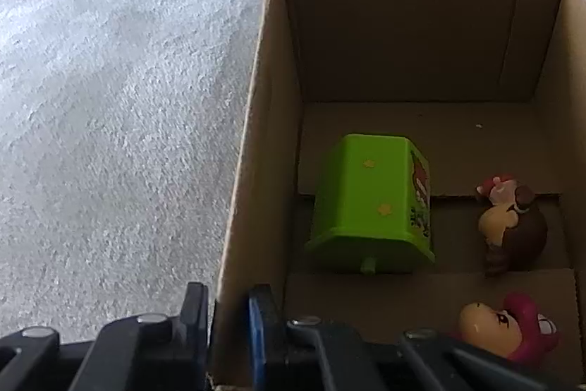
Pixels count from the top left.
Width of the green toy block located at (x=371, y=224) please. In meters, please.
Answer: approx. 0.046 metres
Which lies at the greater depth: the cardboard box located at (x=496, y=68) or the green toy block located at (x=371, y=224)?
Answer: the cardboard box
